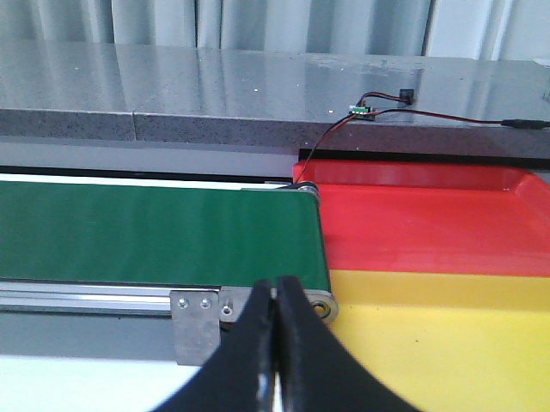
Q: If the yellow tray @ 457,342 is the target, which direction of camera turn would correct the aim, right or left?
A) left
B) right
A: B
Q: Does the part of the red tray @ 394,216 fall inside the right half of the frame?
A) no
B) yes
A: B
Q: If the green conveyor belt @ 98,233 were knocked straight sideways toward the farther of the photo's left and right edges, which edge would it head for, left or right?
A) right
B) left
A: A
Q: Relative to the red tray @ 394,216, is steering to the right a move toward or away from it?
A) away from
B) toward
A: B
